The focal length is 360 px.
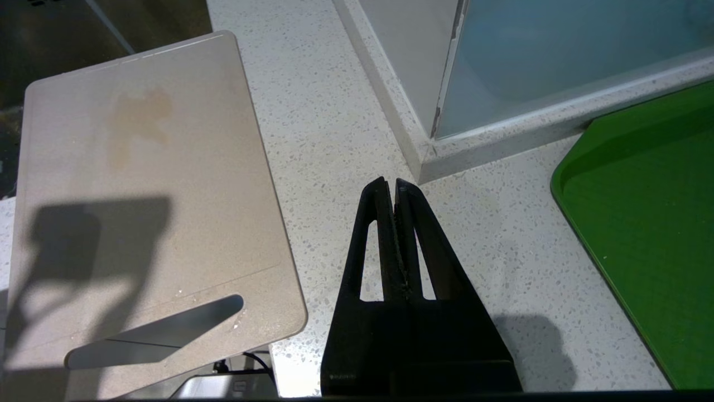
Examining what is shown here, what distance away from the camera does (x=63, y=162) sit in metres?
0.372

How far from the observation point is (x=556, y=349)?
11.02 inches

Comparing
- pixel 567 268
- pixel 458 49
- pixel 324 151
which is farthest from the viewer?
pixel 324 151

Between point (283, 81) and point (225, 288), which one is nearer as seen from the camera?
point (225, 288)

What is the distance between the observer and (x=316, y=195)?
1.142 feet

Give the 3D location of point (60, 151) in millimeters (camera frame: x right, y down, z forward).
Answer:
(-314, -54, 378)

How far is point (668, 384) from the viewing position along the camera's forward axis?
0.266 m

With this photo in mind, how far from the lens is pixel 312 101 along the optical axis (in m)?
0.402

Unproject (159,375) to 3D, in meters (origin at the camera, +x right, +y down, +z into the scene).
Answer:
(-0.156, 0.136, 0.282)

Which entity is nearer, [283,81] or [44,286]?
[44,286]

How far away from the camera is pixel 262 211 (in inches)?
13.38

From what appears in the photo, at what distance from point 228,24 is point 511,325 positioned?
0.482m

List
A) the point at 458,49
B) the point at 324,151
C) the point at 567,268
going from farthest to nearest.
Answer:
the point at 324,151 → the point at 567,268 → the point at 458,49

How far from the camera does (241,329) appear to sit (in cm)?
29.4

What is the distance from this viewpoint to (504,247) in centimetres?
31.7

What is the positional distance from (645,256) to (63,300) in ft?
1.646

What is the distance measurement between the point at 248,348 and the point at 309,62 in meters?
0.320

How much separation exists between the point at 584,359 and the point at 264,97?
394 mm

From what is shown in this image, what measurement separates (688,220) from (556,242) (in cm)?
11.9

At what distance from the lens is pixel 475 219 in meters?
0.330

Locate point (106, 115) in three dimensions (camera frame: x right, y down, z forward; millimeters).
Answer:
(-281, -98, 400)

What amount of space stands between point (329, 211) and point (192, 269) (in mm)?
132

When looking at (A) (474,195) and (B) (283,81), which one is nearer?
(A) (474,195)
